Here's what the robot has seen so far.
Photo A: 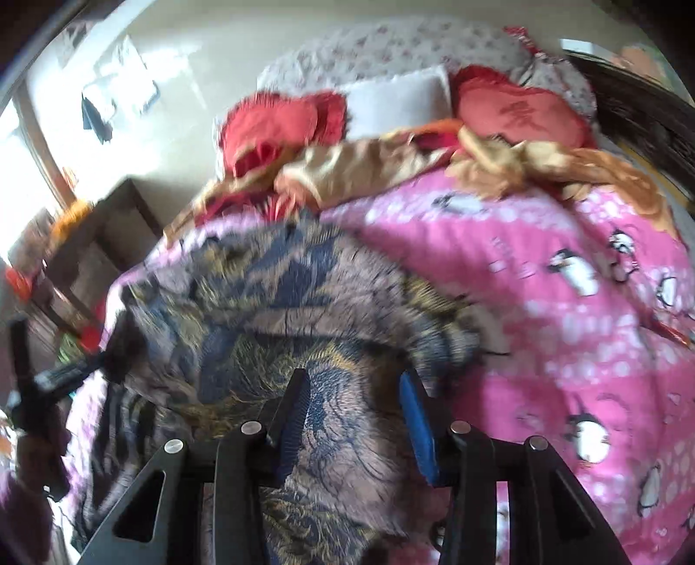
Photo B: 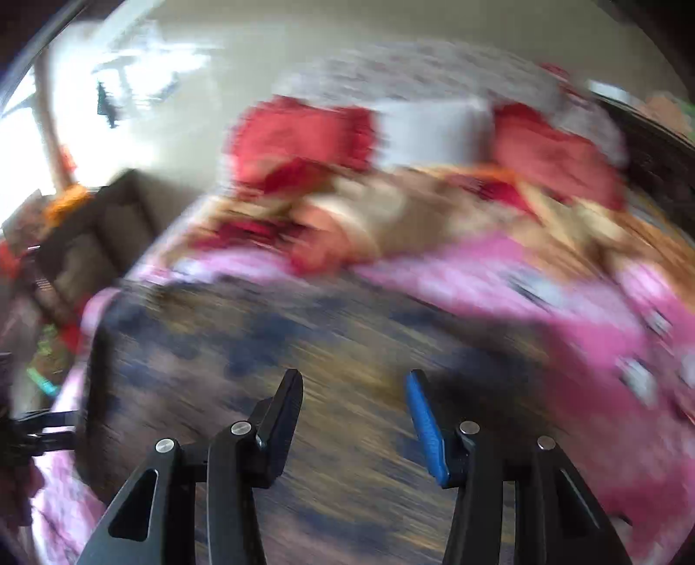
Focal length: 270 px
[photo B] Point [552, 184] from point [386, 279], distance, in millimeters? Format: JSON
{"answer_mm": 555}
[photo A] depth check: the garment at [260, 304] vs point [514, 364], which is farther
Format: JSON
{"answer": "garment at [260, 304]"}
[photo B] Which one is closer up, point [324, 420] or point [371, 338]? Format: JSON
{"answer": "point [324, 420]"}
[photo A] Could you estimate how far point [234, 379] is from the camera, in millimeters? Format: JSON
{"answer_mm": 209}
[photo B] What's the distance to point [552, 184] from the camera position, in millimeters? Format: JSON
{"answer_mm": 438}
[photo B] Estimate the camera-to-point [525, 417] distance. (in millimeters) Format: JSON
{"answer_mm": 125}
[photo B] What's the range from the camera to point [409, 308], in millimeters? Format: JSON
{"answer_mm": 194}
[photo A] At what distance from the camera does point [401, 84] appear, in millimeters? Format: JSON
{"answer_mm": 505}
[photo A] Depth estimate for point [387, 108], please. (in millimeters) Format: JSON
{"answer_mm": 516}
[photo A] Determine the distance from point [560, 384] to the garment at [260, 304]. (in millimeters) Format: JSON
{"answer_mm": 257}
